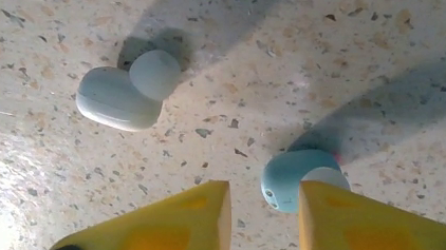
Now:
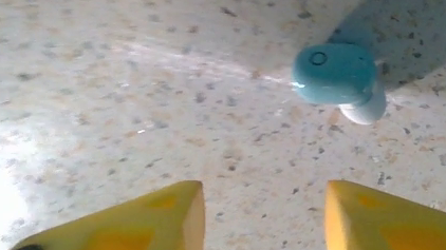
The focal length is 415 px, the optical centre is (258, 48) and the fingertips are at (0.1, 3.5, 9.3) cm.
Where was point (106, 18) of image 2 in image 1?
[119, 150]
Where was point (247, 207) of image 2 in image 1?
out of view
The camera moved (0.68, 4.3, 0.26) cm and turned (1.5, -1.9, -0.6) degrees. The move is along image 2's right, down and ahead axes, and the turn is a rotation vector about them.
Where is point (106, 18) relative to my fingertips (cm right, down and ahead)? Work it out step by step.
Same point in image 1: (119, 150)
Lens distortion: small
Without the rotation = (119, 150) rotated by (-1.5, 1.9, 0.6) degrees = (132, 159)
Disparity in y = 159 − 18 = 141 px
Pixels from centre = 159 − 48 = 111 px
Depth = (focal length × move down − pixels from centre × move ahead) ÷ disparity = (415 × 4.3 − 111 × 0.26) ÷ 141 = (1784.5 − 28.86) ÷ 141 = 1755.64 ÷ 141 = 12.5 cm
Right of the camera = (x − centre x) × depth ÷ focal length = (106 − 258) × 12.5 ÷ 415 = -4.6 cm
Down from the camera = (y − centre y) × depth ÷ focal length = (18 − 48) × 12.5 ÷ 415 = -0.9 cm
Offset = (right, down, depth) − fingertips = (-4.6, -0.9, 12.5) − (0.1, 3.5, 9.3) = (-4.7, -4.4, 3.2) cm
Between the fingers? no
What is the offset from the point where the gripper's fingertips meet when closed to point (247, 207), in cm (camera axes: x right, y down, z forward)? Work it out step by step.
Same point in image 1: out of view, so can't triangulate
Depth by eye ≈ 14.2 cm
Right of the camera = (x − centre x) × depth ÷ focal length = (247 − 258) × 14.2 ÷ 415 = -0.4 cm
Down from the camera = (y − centre y) × depth ÷ focal length = (207 − 48) × 14.2 ÷ 415 = 5.4 cm
Offset = (right, down, depth) − fingertips = (-0.4, 5.4, 14.2) − (0.1, 3.5, 9.3) = (-0.5, 1.9, 4.9) cm
Between the fingers? no
